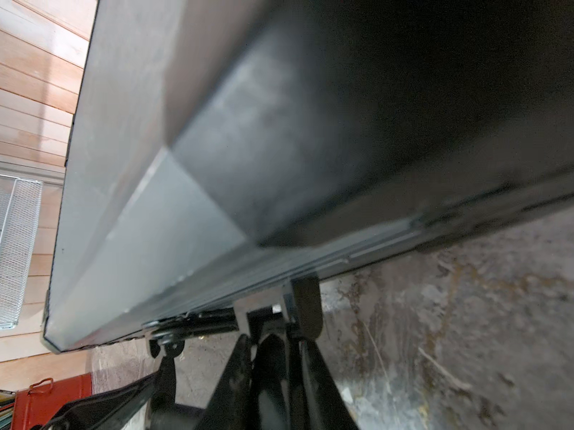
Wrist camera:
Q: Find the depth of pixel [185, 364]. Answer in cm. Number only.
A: 23.0
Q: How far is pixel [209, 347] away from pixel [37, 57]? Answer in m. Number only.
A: 0.584
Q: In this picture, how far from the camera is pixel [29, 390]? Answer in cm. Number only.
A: 45.7
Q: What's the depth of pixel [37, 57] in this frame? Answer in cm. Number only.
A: 41.8
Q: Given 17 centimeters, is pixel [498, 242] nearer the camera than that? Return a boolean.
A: true
